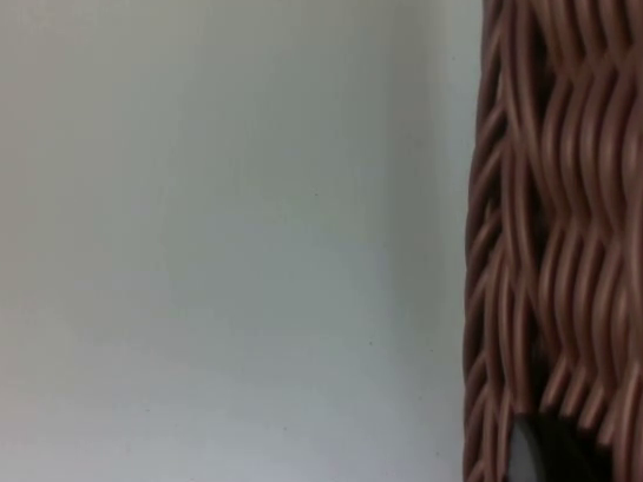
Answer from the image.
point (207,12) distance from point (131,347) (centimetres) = 13.8
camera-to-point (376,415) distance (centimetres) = 34.4
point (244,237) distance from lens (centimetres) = 30.7
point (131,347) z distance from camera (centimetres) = 28.8
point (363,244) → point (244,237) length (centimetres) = 5.9
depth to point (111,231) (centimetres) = 28.2
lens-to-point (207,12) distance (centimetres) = 29.5
